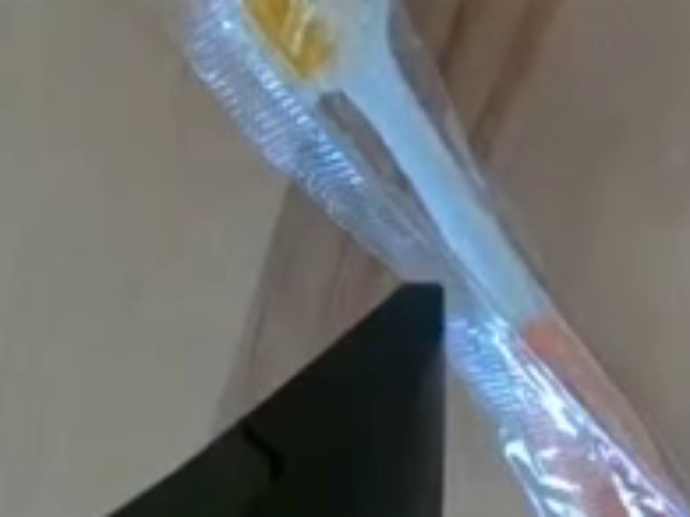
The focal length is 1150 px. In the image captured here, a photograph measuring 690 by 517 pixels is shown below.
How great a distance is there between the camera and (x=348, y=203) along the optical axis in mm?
131

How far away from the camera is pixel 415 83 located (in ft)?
0.405

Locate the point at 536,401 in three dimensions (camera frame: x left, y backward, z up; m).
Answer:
(-0.023, -0.136, -0.017)

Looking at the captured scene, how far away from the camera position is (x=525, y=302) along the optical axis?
0.132 meters

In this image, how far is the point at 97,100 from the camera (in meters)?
0.132

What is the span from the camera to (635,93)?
0.396 ft

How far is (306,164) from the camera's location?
0.130m

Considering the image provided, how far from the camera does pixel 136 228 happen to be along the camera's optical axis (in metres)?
0.138

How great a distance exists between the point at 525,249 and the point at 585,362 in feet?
0.051

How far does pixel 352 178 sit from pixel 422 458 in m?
0.048

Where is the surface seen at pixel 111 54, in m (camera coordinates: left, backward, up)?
(0.026, -0.129, 0.023)

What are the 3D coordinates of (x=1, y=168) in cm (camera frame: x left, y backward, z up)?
(3.9, -13.7, 1.1)

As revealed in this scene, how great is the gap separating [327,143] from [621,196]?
33mm

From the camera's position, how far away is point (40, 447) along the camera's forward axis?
152mm

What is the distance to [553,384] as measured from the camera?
135mm
